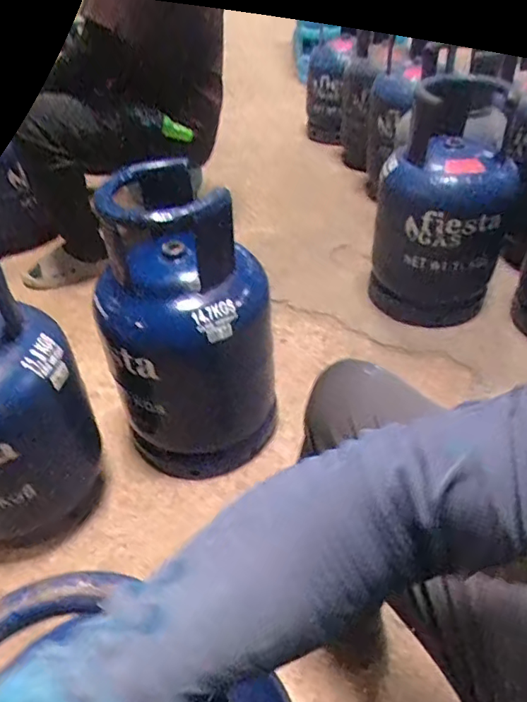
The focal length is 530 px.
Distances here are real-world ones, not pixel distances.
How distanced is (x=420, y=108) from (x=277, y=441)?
84.0cm

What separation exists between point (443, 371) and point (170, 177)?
0.795 meters

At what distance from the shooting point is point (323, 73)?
199.4 centimetres

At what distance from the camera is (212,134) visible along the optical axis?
1454mm

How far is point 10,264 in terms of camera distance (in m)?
1.556

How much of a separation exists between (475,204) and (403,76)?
1.899ft

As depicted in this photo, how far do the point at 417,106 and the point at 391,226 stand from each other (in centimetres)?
29.3

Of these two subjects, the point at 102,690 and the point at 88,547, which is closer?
the point at 102,690

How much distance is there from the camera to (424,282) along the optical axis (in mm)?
1363

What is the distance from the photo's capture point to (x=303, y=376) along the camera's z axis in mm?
1259

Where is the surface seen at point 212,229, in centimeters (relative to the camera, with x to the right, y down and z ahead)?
(-7.6, -18.3, 79.6)

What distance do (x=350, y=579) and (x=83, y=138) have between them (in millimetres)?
1427

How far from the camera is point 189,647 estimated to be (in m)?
0.250

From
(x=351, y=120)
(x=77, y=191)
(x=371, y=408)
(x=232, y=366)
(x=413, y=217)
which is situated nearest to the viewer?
(x=371, y=408)

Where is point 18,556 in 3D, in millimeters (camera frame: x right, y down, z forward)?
(-444, 371, 953)

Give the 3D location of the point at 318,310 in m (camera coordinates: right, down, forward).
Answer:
(0.152, -0.111, 1.443)

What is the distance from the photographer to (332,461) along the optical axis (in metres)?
0.277

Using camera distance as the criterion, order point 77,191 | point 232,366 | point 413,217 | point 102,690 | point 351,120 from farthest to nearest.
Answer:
point 351,120
point 77,191
point 413,217
point 232,366
point 102,690

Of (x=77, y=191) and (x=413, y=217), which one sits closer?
(x=413, y=217)

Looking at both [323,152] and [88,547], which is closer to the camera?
[88,547]

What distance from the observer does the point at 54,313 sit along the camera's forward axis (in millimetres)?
1529

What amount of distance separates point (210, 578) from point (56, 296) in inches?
56.33

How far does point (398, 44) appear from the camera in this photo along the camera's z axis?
5.511 ft
